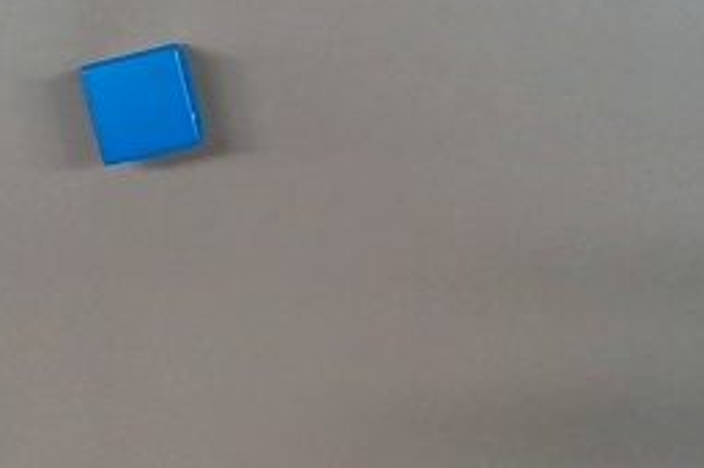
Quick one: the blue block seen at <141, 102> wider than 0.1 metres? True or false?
False.
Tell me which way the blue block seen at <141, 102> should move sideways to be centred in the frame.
Right.
